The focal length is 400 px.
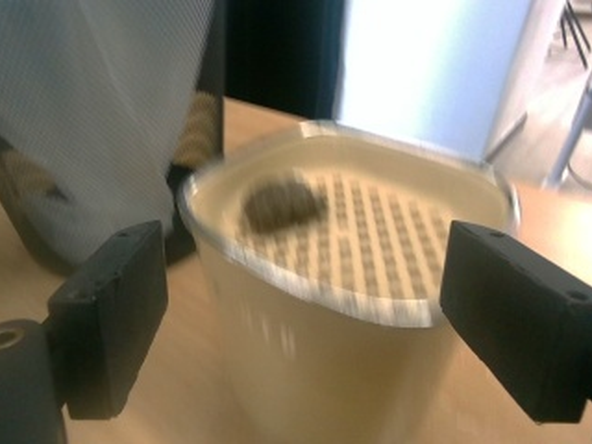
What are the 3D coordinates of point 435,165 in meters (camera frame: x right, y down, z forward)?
(0.080, -0.033, 0.238)

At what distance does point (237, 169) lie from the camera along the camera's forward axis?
23.5cm

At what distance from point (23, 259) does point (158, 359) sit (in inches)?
7.37

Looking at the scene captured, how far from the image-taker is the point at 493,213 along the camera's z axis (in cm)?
20.9

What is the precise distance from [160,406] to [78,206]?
163 millimetres

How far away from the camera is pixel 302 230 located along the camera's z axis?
224 mm

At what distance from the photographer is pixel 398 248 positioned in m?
0.21

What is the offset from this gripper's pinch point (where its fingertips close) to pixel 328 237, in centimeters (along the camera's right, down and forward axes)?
(1.6, 0.2, 10.6)

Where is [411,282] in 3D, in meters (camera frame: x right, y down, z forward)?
(0.053, 0.028, 0.190)

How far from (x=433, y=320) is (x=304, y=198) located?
4.69 inches

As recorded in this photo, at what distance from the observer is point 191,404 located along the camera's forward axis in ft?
0.80

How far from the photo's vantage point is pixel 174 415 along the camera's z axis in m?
0.24

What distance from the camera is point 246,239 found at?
0.721ft

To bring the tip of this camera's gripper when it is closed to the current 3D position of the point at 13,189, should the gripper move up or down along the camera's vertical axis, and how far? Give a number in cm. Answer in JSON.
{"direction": "up", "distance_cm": 3.1}

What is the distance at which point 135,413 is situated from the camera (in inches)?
9.31

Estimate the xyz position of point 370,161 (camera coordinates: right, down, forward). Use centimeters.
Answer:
(4.7, -3.9, 26.1)

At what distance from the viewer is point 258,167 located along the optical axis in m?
0.24

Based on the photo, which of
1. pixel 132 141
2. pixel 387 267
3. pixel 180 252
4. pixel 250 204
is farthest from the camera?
pixel 180 252

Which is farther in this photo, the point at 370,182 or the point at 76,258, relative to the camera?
the point at 76,258

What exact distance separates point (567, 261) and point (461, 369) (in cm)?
17.5

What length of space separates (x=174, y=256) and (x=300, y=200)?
167 mm

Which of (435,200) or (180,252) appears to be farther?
(180,252)

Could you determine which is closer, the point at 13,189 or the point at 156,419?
the point at 156,419

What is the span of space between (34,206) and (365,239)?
257 millimetres

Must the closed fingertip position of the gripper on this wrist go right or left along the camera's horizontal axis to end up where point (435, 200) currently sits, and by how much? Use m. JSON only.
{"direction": "right", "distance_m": 0.079}

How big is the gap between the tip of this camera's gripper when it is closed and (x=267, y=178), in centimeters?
14.1

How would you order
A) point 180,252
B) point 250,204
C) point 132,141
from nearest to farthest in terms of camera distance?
point 250,204 → point 132,141 → point 180,252
